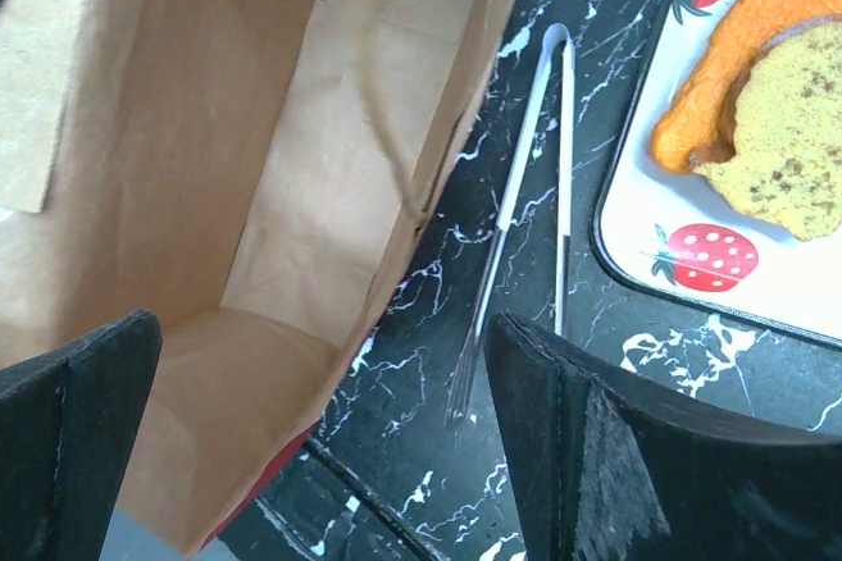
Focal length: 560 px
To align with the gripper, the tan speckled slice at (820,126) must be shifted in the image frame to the left.
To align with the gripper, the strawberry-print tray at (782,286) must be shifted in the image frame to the left.
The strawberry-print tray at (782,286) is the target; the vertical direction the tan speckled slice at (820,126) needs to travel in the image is down.
